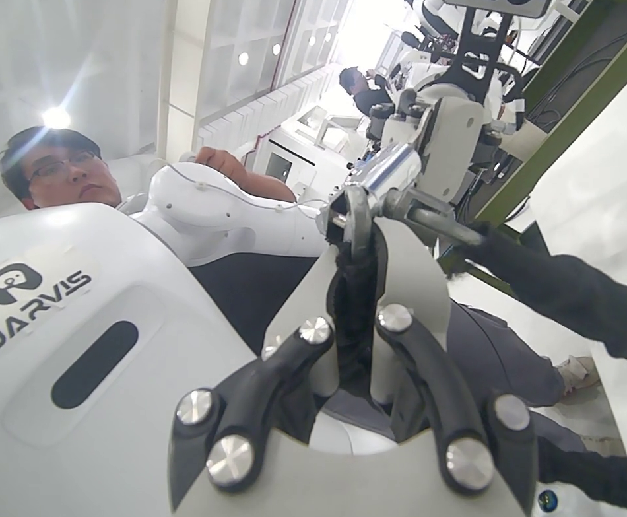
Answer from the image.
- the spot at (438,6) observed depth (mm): 1729
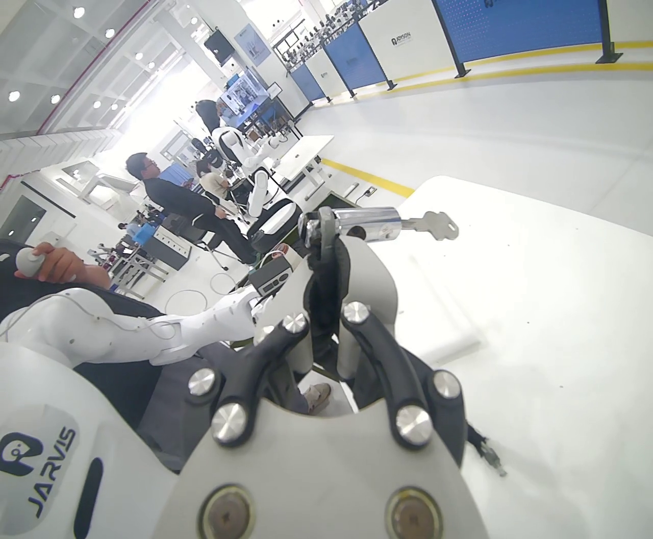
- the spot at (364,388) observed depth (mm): 82
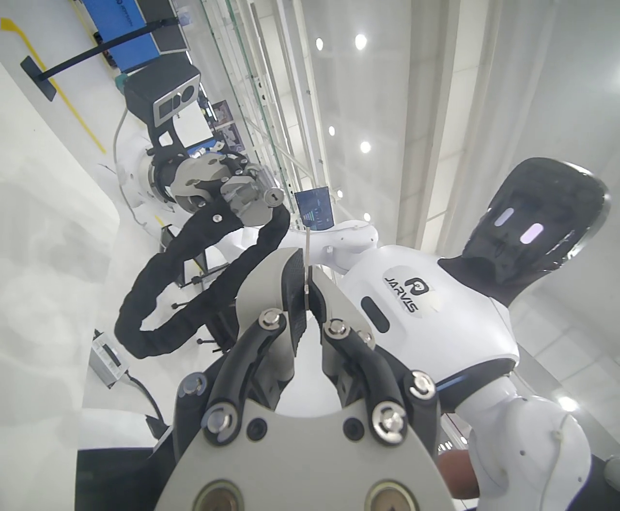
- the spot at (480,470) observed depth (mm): 296
